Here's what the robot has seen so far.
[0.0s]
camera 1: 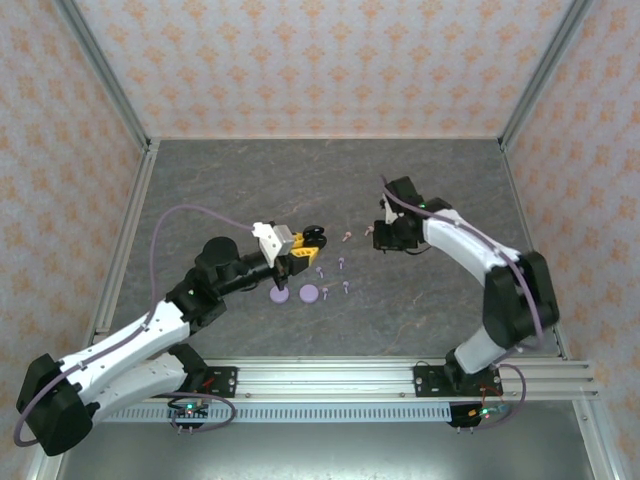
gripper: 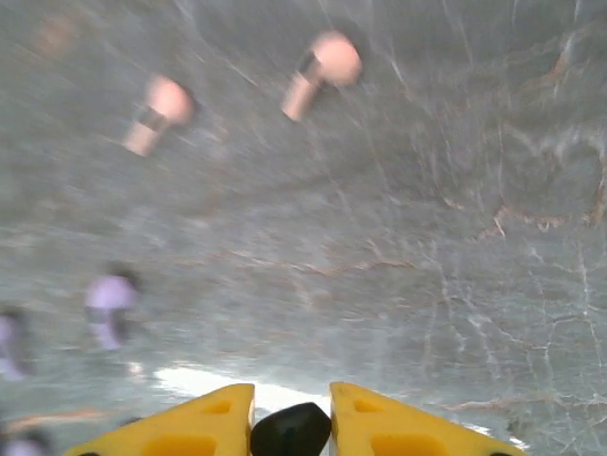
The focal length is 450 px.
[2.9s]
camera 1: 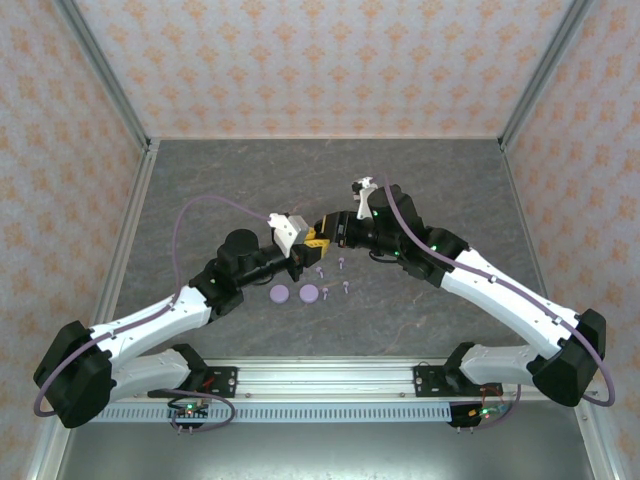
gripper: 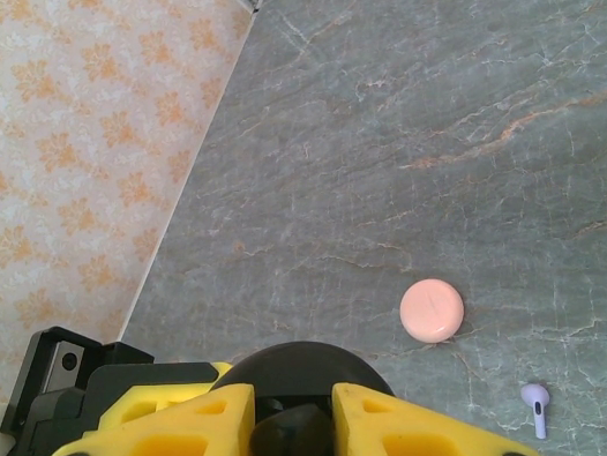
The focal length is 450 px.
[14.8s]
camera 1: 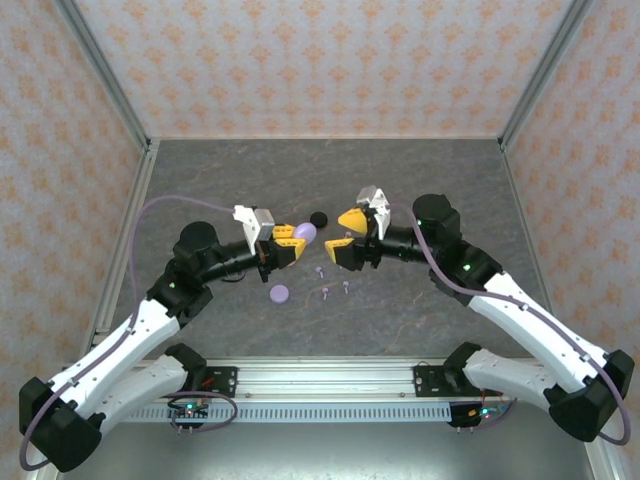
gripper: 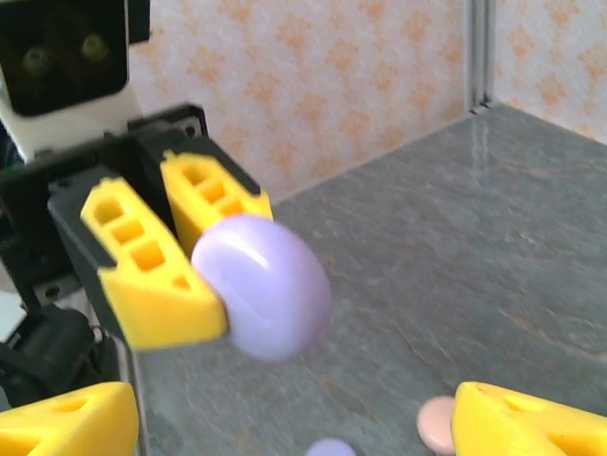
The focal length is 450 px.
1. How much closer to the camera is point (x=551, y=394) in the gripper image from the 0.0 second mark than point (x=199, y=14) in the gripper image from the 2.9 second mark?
59 centimeters
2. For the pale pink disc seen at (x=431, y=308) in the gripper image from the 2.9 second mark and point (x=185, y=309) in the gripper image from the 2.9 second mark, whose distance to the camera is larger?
Point (x=185, y=309) in the gripper image from the 2.9 second mark
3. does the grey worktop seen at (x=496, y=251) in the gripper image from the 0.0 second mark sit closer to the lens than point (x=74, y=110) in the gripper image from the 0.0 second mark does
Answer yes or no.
Yes
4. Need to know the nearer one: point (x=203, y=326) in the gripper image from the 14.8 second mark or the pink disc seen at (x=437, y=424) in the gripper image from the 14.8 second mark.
Point (x=203, y=326) in the gripper image from the 14.8 second mark
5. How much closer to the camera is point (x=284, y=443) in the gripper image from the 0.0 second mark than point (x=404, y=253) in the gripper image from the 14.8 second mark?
49 centimeters
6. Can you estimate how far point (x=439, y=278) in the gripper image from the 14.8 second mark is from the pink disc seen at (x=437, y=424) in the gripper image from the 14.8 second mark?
Around 19 centimeters
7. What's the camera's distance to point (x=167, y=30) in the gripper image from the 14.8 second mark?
Around 62 centimeters
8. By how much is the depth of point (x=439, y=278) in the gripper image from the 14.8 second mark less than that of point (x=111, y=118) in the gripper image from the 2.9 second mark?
14 centimeters
